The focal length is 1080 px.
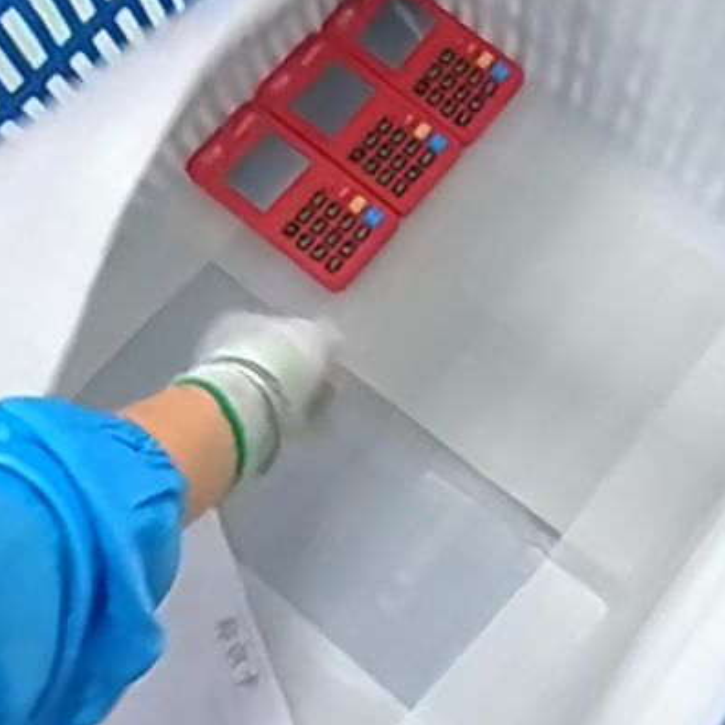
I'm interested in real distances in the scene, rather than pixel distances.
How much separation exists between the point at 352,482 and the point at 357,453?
0.02m

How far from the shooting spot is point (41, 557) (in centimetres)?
37.2

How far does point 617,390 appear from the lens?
2.299 ft

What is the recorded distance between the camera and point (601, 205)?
2.396 feet

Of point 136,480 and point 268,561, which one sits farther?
point 268,561

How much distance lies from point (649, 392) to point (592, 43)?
9.07 inches

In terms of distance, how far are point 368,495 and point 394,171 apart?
0.22 metres

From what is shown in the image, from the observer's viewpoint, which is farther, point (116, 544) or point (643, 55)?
point (643, 55)

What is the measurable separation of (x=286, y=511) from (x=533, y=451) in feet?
0.54

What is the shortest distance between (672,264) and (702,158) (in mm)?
73

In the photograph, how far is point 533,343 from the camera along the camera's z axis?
0.72m

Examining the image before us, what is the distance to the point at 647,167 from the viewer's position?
0.73m

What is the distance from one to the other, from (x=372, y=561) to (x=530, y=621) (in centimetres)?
10.8

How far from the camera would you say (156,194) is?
730mm

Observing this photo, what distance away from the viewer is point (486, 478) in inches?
27.61

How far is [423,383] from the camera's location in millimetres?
715

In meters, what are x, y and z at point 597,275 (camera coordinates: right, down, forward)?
(0.161, -0.059, 0.722)

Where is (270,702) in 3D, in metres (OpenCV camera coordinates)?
(-0.055, 0.208, 0.671)

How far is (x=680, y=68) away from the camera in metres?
0.63

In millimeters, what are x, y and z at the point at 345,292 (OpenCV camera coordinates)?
(-10, -48, 730)
